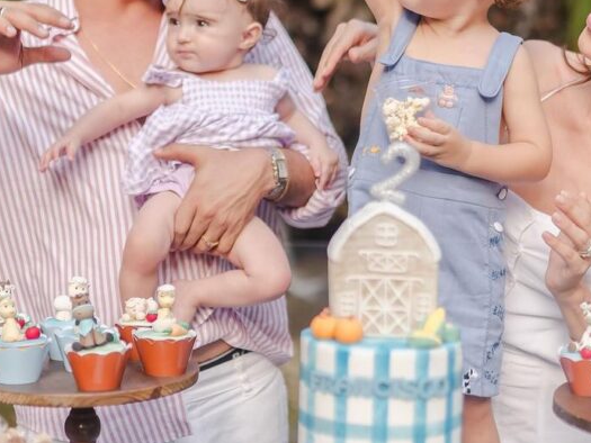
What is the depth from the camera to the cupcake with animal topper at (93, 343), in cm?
186.8
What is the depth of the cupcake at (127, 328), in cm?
199.8
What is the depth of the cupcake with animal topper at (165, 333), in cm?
194.4
